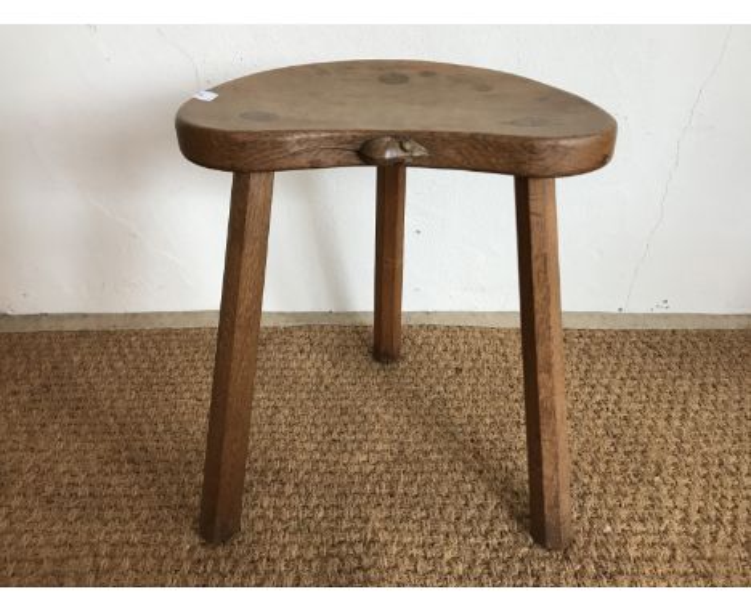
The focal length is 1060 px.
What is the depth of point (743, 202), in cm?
129.8
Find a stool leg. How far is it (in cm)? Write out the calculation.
Location: (544, 363)
Endpoints: (535, 180), (551, 546)
Apparent span = √((551 - 535)² + (546 - 180)²) = 366 px
Real span ≈ 32.7 cm
Distance from the camera = focal length · real span / apparent span = 1060 · 32.7 / 366 = 94.7 cm
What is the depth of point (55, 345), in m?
1.312
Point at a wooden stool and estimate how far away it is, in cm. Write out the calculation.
Location: (393, 143)
Endpoints: (225, 538), (408, 61)
Apparent span = √((408 - 225)² + (538 - 61)²) = 511 px
Real span ≈ 44.4 cm
Distance from the camera = focal length · real span / apparent span = 1060 · 44.4 / 511 = 92.1 cm
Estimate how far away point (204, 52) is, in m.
1.182
